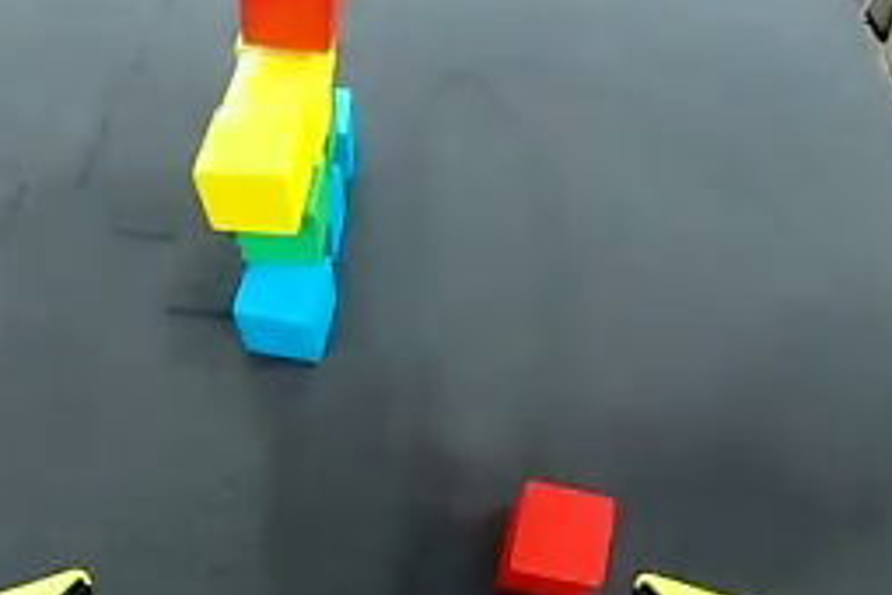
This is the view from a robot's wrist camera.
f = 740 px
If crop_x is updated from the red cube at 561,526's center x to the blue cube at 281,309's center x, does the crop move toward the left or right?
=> left
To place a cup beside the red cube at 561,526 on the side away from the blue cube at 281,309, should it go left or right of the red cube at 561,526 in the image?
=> right
